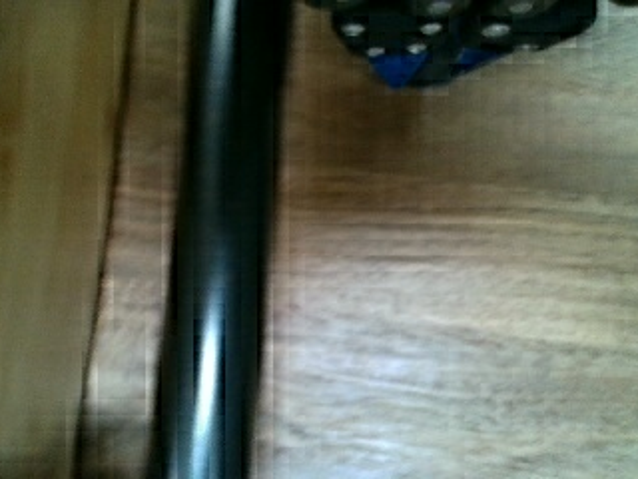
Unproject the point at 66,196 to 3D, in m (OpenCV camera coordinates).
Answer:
(-0.066, -0.011, 0.159)

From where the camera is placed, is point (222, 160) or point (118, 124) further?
point (118, 124)

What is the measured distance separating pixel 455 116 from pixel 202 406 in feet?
0.402

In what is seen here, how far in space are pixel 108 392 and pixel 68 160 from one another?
0.073 m

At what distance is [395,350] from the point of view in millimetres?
187

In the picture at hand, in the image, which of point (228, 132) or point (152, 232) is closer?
point (228, 132)

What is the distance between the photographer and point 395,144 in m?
0.194

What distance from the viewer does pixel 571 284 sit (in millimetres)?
187

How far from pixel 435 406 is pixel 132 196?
11.3cm

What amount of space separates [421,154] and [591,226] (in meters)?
0.054

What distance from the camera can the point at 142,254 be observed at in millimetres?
191

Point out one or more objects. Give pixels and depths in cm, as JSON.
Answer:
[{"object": "black bar", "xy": [224, 240], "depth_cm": 12.1}]

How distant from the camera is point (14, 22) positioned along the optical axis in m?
0.129

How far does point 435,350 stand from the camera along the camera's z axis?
7.33 inches

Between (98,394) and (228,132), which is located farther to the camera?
(98,394)

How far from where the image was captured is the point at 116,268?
0.627 feet

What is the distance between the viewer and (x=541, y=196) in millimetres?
190

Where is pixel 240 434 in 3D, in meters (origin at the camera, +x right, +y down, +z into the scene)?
(-0.015, 0.038, 0.120)
